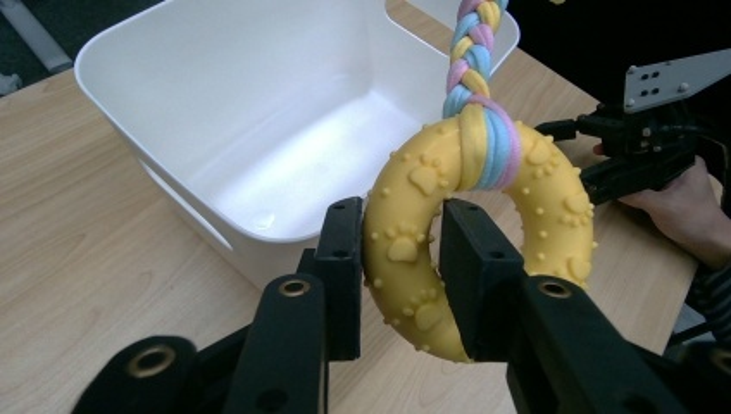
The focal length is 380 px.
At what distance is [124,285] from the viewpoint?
289 mm

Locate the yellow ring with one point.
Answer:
(402, 218)

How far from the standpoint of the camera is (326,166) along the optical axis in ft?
1.194

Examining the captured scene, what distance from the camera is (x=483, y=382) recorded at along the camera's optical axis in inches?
11.64

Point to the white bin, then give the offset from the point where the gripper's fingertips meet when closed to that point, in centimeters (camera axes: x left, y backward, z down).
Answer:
(173, 95), offset (15.2, -16.2, -9.0)

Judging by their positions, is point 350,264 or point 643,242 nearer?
point 350,264

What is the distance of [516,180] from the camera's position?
92mm

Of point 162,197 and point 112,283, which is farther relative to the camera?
point 162,197

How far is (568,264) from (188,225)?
0.304m

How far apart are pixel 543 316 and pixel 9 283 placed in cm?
36.7

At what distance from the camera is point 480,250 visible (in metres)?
0.076

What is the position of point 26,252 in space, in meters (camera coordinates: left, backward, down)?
(0.264, -0.289, 0.035)

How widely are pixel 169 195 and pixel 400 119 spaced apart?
0.244 meters

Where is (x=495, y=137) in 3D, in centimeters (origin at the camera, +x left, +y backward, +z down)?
(-3.1, -8.8, -1.7)

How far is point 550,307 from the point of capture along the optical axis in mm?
64

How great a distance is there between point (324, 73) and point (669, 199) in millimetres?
351

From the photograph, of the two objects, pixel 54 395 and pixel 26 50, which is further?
pixel 26 50

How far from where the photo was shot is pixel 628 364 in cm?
5.2

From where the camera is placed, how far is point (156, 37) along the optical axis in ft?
0.784
